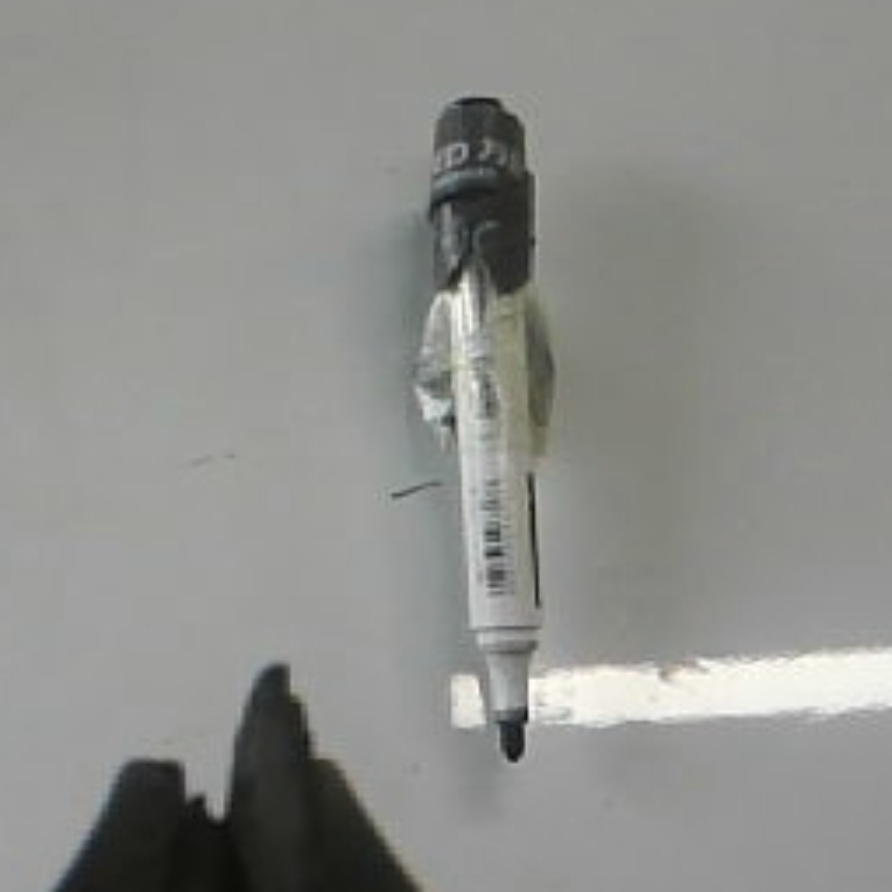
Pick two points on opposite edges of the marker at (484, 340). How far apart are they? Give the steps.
Real size ≈ 12.9 cm
Opposite edges: (484, 99), (484, 711)
Size in the image = 711 − 99 = 612 px
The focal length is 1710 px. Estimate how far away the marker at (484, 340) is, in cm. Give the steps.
Depth = focal length × real size / size in the image = 1710 × 12.9 / 612 = 36.0 cm
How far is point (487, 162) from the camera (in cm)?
35.5
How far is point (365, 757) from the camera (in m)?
0.36
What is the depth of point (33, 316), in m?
0.39
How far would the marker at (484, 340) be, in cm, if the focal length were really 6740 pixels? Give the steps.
Depth = focal length × real size / size in the image = 6740 × 12.9 / 612 = 142.1 cm
